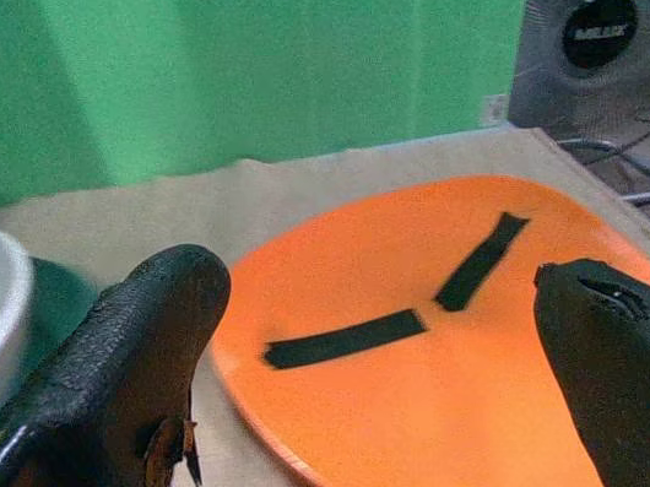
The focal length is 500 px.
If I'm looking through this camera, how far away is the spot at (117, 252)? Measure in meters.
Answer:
0.308 meters
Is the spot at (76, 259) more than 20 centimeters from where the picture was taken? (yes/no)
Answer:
Yes
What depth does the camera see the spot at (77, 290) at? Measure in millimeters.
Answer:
231 millimeters
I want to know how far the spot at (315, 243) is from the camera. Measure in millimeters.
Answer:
284 millimeters
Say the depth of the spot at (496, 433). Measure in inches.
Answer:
7.4 inches
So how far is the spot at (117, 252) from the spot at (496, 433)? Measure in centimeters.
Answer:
23.6 centimeters
